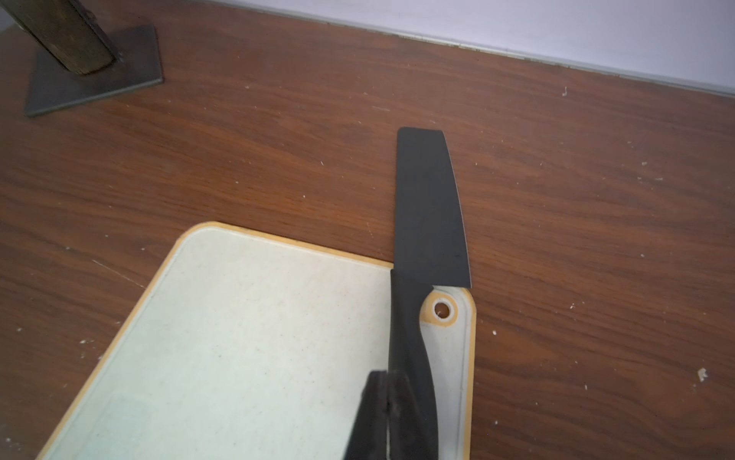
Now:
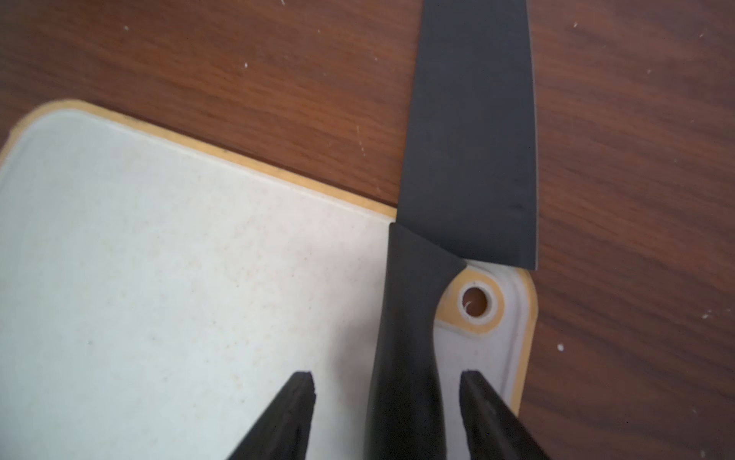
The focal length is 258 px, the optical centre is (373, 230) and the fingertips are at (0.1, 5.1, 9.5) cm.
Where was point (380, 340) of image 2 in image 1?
[391, 336]
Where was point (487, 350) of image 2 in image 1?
[451, 335]
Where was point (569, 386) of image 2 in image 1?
[502, 355]
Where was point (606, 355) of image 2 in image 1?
[521, 335]
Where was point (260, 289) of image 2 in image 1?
[319, 314]
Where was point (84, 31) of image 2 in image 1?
[213, 185]
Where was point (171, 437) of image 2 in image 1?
[270, 408]
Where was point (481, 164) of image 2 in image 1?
[435, 236]
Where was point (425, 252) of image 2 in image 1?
[410, 282]
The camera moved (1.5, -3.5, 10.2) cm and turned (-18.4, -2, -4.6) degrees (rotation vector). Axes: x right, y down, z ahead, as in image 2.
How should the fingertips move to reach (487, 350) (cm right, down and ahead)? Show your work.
Same point in image 1: (451, 335)
Lens distortion: small
Corrected for the turn = (451, 335) rotated by (18.4, 2, 4.6) degrees = (450, 253)
Disparity in y = 253 − 350 = -97 px
Pixels from centre = 253 − 230 = 23 px
Depth = (focal length × move down − pixels from centre × move ahead) ÷ disparity = (258 × (-3.5) − 23 × 10.2) ÷ (-97) = (-903 − 234.6) ÷ (-97) = -1137.6 ÷ (-97) = 11.7 cm
Right of the camera ≈ 5.2 cm
Down from the camera ≈ 5.1 cm
From the fingertips = (right, down, depth) − fingertips = (5.2, 5.1, 11.7) − (0.1, 5.1, 9.5) = (5.1, 0.0, 2.2) cm
Between the fingers? no
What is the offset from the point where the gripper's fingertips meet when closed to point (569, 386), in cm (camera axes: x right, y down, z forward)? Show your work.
Same point in image 1: (502, 355)
Lens distortion: small
Corrected for the turn = (502, 355) rotated by (18.4, 2, 4.6) degrees = (494, 274)
Disparity in y = 274 − 386 = -112 px
Pixels from centre = 274 − 230 = 44 px
Depth = (focal length × move down − pixels from centre × move ahead) ÷ disparity = (258 × (-3.5) − 44 × 10.2) ÷ (-112) = (-903 − 448.8) ÷ (-112) = -1351.8 ÷ (-112) = 12.1 cm
Right of the camera ≈ 9.2 cm
Down from the camera ≈ 6.8 cm
From the fingertips = (right, down, depth) − fingertips = (9.2, 6.8, 12.1) − (0.1, 5.1, 9.5) = (9.1, 1.7, 2.6) cm
Between the fingers? no
